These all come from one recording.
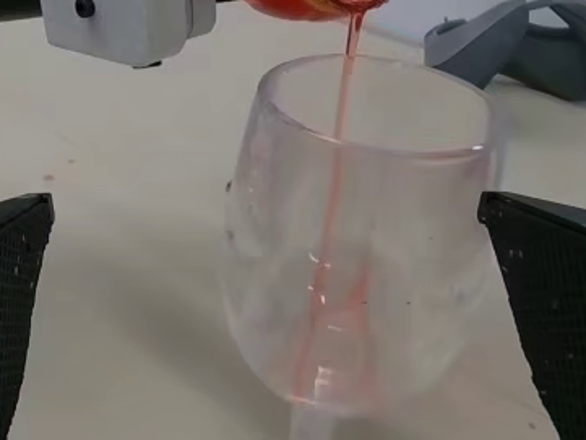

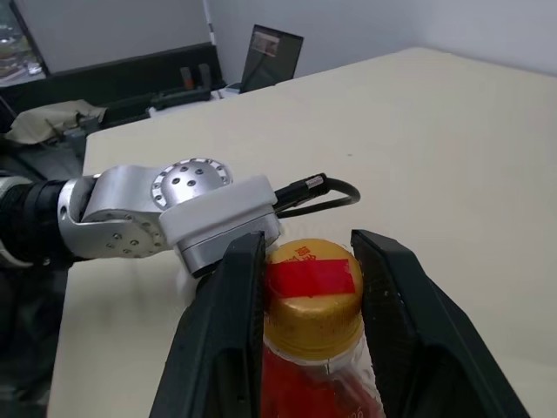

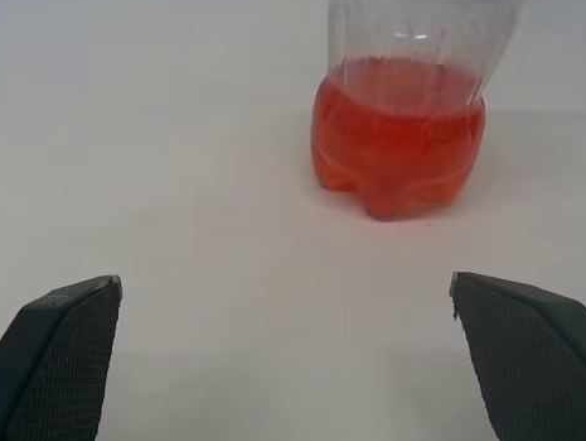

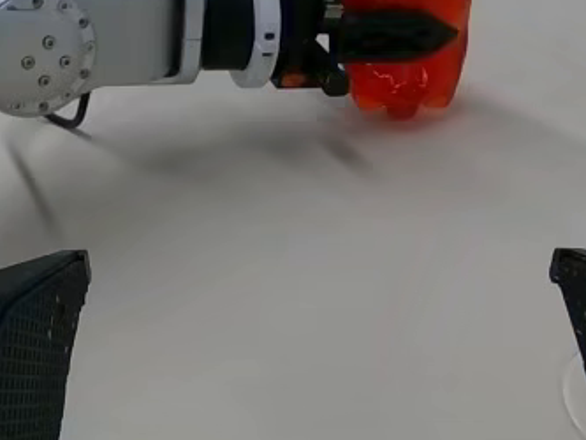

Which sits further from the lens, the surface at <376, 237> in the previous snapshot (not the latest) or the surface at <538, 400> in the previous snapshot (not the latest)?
the surface at <376, 237> in the previous snapshot (not the latest)
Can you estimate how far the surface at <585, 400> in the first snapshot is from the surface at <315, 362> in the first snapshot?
8.9 cm
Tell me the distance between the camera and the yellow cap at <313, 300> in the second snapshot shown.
8.2 cm
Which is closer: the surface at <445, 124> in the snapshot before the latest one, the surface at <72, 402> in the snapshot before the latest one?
the surface at <72, 402> in the snapshot before the latest one
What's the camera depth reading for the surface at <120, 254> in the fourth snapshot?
30.2 cm
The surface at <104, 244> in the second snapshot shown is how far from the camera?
22.1 cm
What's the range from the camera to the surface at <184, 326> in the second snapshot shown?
6.5 cm
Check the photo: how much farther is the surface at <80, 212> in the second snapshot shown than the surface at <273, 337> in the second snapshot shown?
13.0 cm
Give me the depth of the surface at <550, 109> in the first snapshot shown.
57.5 cm
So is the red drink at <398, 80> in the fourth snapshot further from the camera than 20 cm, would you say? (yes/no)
yes
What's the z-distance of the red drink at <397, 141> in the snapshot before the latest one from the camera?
17.2 cm
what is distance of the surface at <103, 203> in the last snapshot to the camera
33.1 cm
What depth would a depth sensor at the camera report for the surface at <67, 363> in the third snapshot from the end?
25.2 cm
